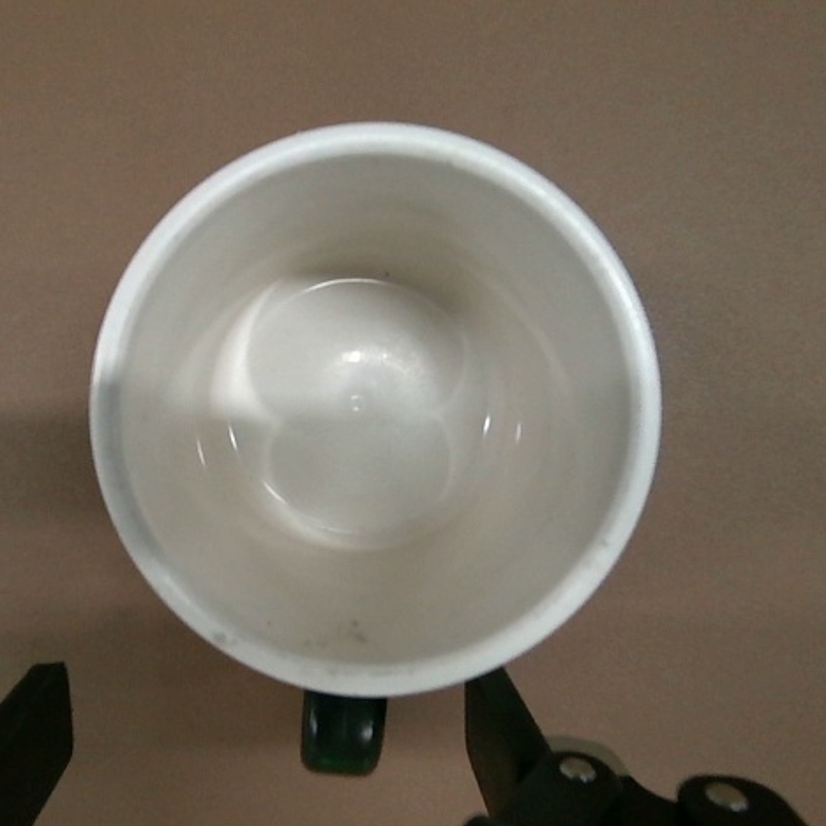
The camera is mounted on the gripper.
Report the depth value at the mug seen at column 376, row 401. 19.7 cm
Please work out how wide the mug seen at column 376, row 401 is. 10.1 cm
